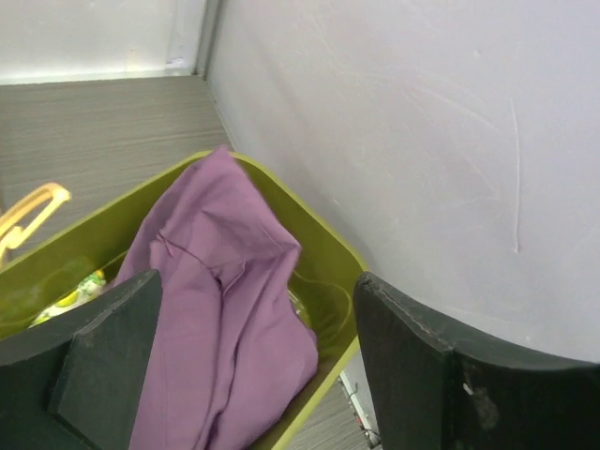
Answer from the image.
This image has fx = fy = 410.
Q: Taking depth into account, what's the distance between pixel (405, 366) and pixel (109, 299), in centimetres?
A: 7.9 centimetres
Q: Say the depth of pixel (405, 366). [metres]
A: 0.099 metres
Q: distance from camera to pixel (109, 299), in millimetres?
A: 107 millimetres
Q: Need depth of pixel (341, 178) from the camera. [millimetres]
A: 531 millimetres
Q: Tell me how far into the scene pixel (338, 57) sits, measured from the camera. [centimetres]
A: 48.6 centimetres
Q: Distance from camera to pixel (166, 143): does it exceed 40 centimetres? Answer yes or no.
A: yes
